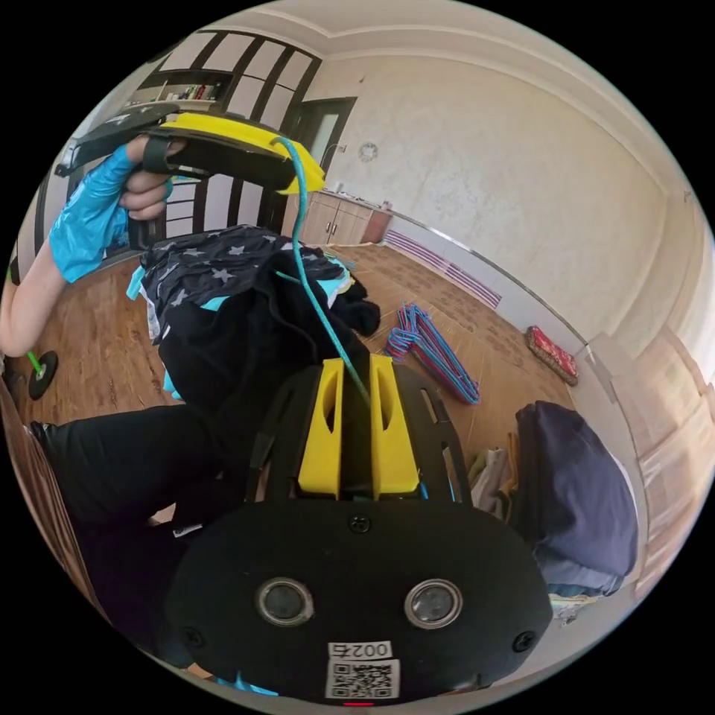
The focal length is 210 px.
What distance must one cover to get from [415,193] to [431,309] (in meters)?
1.691

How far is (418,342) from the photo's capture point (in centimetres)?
71.3

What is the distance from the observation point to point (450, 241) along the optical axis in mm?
1915

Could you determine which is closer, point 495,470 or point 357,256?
point 495,470

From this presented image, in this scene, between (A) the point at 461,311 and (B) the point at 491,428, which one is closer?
(B) the point at 491,428

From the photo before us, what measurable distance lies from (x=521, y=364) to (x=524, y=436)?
1.186m

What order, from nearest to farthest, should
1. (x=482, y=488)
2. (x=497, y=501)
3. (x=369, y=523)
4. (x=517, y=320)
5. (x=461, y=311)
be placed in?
(x=369, y=523), (x=497, y=501), (x=482, y=488), (x=461, y=311), (x=517, y=320)

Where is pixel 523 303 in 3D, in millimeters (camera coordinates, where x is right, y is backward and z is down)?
(1715, -1753, -600)

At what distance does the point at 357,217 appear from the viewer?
6.148 feet

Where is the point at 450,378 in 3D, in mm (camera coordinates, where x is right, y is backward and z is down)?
(301, -660, 60)

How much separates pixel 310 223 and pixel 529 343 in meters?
2.706

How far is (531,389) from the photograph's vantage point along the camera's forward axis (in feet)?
3.242

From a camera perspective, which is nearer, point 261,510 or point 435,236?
point 261,510

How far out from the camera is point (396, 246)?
2205 millimetres

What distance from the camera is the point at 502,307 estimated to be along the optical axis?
189.4 centimetres

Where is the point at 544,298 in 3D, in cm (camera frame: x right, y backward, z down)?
(190.3, -160.0, -64.4)

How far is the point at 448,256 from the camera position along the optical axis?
1992 mm

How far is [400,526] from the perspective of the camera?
4.3 cm

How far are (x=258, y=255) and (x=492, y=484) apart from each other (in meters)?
1.088

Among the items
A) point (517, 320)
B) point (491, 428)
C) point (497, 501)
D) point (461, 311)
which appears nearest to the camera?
point (497, 501)

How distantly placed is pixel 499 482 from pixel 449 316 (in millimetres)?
1082

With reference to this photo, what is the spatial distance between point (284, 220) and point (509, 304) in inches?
116.83

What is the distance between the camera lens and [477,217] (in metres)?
1.640
